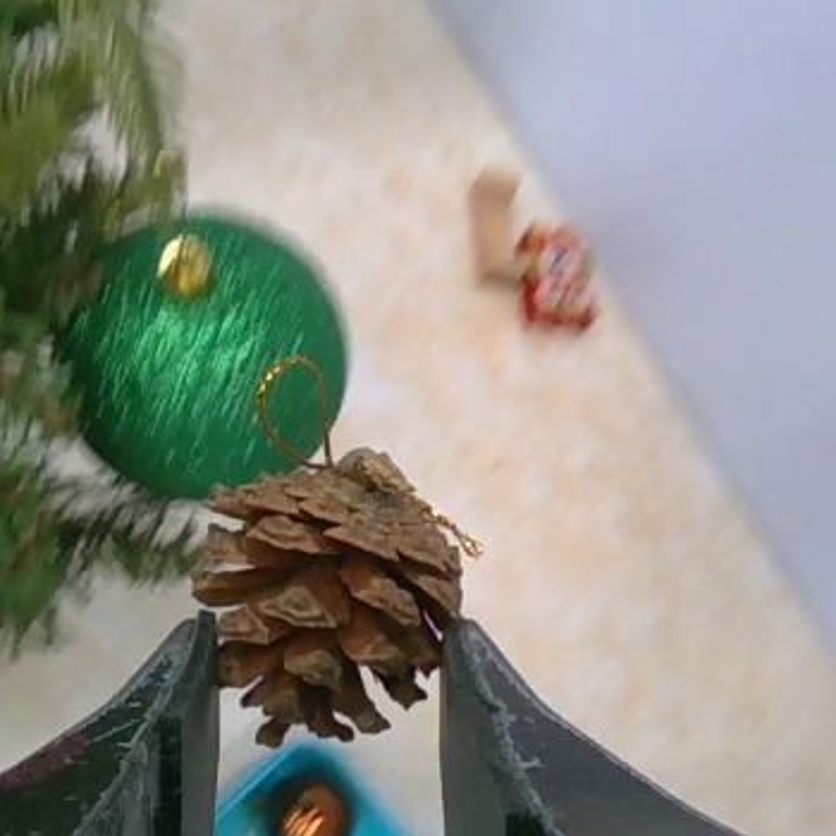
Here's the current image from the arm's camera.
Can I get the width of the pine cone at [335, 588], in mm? I'd estimate 32 millimeters.
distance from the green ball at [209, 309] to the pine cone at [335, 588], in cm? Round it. ~13 centimeters
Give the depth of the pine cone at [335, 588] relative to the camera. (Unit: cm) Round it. The camera is 13 centimeters from the pine cone at [335, 588].
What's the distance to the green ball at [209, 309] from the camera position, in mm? About 241 millimeters.
